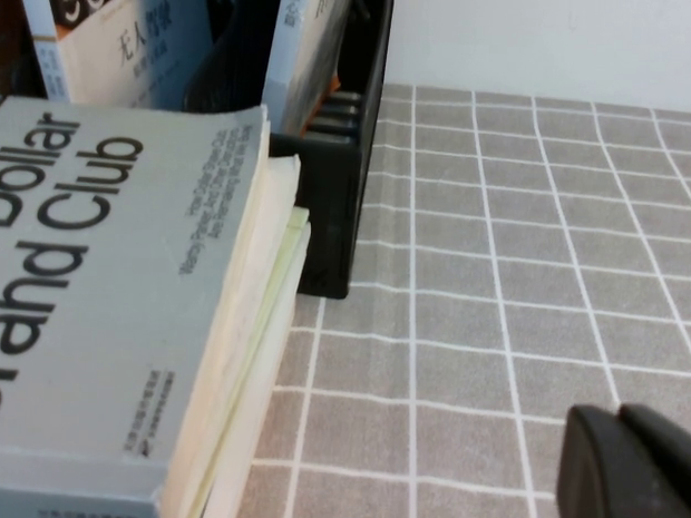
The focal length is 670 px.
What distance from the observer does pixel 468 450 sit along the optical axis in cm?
29.2

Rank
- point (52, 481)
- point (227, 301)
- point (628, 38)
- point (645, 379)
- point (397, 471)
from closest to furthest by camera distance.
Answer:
point (52, 481), point (227, 301), point (397, 471), point (645, 379), point (628, 38)

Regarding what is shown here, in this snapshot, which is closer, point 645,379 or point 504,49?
point 645,379

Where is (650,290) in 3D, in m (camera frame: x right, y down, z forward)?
(0.173, 0.018, 0.388)

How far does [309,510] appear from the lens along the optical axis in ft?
0.865

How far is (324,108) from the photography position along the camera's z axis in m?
0.519

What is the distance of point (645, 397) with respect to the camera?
0.325m

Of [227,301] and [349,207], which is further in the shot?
[349,207]

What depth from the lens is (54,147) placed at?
252 millimetres

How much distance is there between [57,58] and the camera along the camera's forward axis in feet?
1.052

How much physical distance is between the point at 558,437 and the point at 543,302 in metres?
0.090

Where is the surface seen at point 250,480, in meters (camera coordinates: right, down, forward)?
(-0.038, 0.089, 0.271)

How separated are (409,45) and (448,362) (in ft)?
1.013

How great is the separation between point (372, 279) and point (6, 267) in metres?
0.207

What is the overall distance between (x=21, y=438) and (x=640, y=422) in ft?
0.438

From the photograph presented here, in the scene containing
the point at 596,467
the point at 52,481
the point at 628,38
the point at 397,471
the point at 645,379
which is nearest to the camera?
the point at 596,467

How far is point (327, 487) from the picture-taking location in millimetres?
272

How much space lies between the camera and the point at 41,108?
0.891 ft

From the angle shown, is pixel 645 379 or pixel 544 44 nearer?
pixel 645 379

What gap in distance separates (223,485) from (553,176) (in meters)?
0.341

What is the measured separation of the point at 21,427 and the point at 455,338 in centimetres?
22.6

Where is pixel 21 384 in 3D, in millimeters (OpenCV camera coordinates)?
(-81, 32, 170)

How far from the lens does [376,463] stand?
0.926ft
